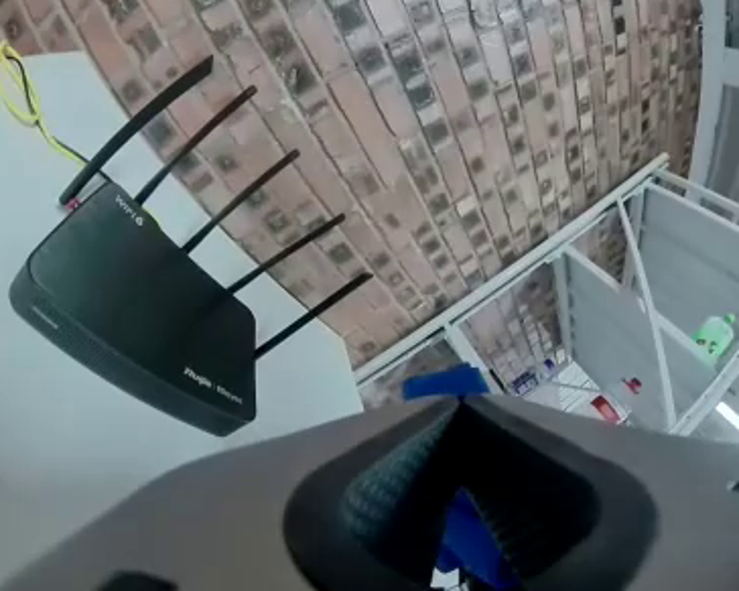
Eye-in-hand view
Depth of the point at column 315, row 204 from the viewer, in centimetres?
62cm
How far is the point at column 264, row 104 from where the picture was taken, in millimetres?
476mm
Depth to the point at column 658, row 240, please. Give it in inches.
33in
